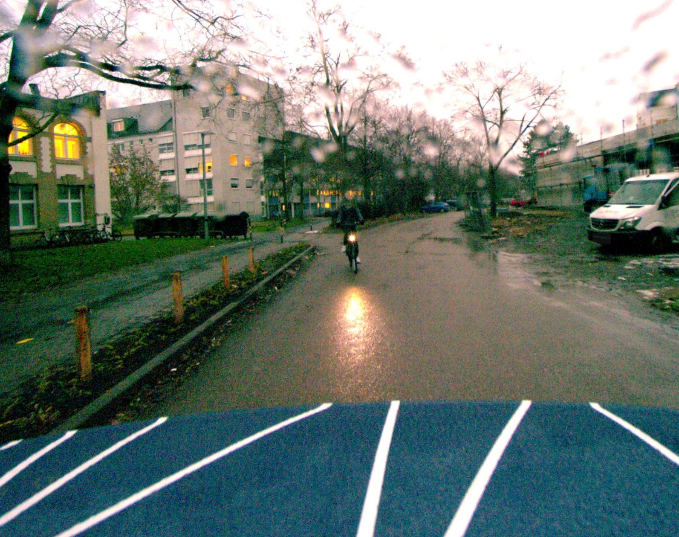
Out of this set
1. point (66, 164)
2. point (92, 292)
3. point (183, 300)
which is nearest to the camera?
point (183, 300)

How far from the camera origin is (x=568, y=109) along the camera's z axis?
693 inches

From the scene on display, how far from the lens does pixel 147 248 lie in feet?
55.8

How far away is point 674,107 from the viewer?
56.9m

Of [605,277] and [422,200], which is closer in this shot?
[605,277]

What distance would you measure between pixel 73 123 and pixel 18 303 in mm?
19356

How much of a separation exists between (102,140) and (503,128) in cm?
2396

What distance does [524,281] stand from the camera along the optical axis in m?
7.88

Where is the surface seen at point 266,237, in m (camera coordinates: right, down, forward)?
(-3.79, -1.82, 22.22)

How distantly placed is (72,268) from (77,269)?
1175 mm

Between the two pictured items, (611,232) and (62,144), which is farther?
(62,144)

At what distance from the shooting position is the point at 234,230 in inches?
793

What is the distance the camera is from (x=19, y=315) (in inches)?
280

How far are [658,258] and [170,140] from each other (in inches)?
2214

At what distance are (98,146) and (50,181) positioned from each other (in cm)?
311

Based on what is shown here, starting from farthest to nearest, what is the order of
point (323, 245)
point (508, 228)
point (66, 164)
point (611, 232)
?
point (66, 164) → point (508, 228) → point (323, 245) → point (611, 232)

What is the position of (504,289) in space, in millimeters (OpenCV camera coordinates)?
(3259, 419, 7333)

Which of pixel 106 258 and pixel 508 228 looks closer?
pixel 106 258

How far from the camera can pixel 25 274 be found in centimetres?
1045

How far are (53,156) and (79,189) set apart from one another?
2104 mm

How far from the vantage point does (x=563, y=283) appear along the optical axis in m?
7.38

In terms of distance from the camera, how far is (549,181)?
119ft

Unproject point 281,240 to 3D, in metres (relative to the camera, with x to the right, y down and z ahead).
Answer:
(-2.70, -1.49, 20.04)
